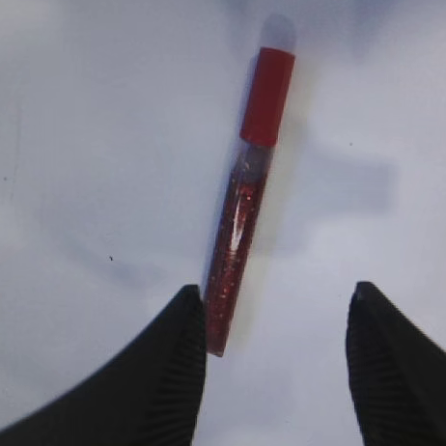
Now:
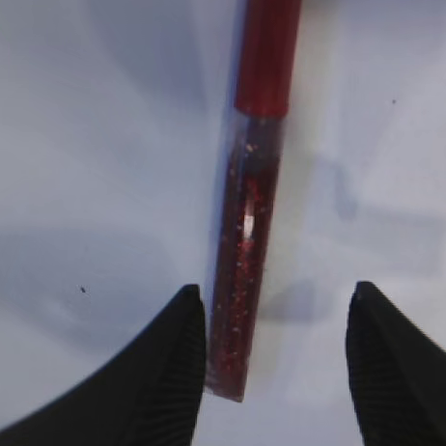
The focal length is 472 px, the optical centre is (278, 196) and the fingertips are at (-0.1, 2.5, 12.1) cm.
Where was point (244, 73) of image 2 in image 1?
[248, 113]
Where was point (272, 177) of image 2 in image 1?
[261, 187]
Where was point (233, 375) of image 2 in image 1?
[217, 333]
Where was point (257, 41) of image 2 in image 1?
[258, 92]
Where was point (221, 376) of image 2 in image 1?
[209, 333]
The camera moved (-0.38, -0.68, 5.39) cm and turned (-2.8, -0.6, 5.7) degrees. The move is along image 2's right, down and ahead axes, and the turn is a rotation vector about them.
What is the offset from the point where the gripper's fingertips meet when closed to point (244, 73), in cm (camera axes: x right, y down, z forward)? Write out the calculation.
Match in image 1: (248, 113)
Lens distortion: small
With the camera's turn undone = (248, 113) rotated by (2.8, 0.6, -5.7) degrees = (243, 92)
Disparity in y = 92 - 73 = 19 px
Pixels from centre = 92 - 196 = -104 px
Depth = (focal length * move down - pixels from centre * move ahead) / disparity = (472 * (-0.68) - (-104) * 5.39) / 19 = (-320.96 - (-560.56)) / 19 = 239.6 / 19 = 12.6 cm
Right of the camera = (x - centre x) * depth / focal length = (244 - 278) * 12.6 / 472 = -0.9 cm
Down from the camera = (y - centre y) * depth / focal length = (73 - 196) * 12.6 / 472 = -3.3 cm
Offset = (right, down, depth) - fingertips = (-0.9, -3.3, 12.6) - (-0.1, 2.5, 12.1) = (-0.8, -5.8, 0.5) cm
Between the fingers? no
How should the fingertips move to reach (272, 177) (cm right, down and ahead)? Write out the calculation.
Match in image 1: (261, 187)
Lens distortion: small, but the parallax is too slight for a reliable depth
Depth by eye ≈ 12.8 cm
Right of the camera = (x - centre x) * depth / focal length = (272 - 278) * 12.8 / 472 = -0.2 cm
Down from the camera = (y - centre y) * depth / focal length = (177 - 196) * 12.8 / 472 = -0.5 cm
Offset = (right, down, depth) - fingertips = (-0.2, -0.5, 12.8) - (-0.1, 2.5, 12.1) = (-0.1, -3.0, 0.7) cm
Between the fingers? no
